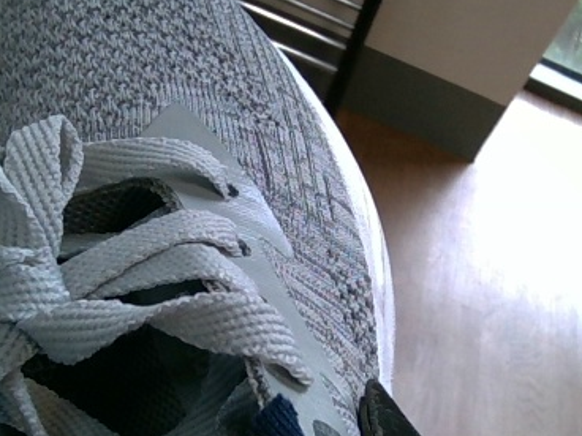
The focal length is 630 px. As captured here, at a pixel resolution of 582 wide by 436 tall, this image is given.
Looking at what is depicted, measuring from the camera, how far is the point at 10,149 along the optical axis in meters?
0.09

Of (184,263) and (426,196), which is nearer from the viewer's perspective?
(184,263)

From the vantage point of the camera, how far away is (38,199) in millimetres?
84

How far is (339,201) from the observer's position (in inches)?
5.26

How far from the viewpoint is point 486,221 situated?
91.2 cm

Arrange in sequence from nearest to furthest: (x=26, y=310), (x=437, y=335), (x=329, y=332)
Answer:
(x=26, y=310)
(x=329, y=332)
(x=437, y=335)

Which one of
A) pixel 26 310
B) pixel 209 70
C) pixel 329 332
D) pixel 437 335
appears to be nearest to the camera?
pixel 26 310

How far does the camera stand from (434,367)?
72.1cm

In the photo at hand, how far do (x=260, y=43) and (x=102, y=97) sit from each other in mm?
42

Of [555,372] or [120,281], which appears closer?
[120,281]

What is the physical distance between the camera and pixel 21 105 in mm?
137

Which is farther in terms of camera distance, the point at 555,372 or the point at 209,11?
the point at 555,372

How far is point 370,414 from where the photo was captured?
0.270 ft

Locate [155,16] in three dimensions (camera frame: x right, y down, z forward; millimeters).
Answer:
(-31, -46, 146)

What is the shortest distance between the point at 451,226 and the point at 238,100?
78.2 cm

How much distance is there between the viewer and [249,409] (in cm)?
7.5

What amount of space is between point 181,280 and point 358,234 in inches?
2.17

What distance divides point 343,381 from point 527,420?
2.326 ft

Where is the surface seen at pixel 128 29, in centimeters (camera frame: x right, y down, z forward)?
(-3.6, -4.2, 14.3)

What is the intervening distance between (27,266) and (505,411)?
724 mm

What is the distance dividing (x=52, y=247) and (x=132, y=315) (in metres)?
0.02

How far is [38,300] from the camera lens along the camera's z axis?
0.256ft

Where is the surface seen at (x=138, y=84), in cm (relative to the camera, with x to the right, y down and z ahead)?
(-3.2, -2.8, 13.5)
